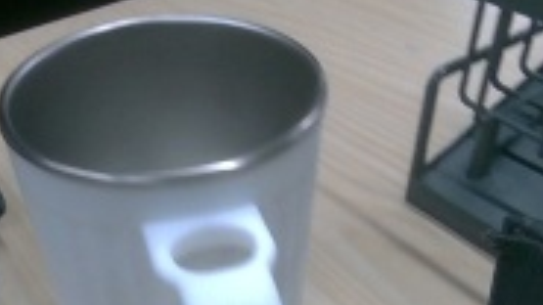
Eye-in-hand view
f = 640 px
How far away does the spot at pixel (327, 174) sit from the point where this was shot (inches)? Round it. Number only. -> 12
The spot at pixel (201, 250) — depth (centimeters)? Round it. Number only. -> 14
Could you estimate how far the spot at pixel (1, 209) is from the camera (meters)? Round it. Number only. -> 0.26
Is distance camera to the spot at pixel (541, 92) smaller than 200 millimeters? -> No
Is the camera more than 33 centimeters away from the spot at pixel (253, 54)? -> No
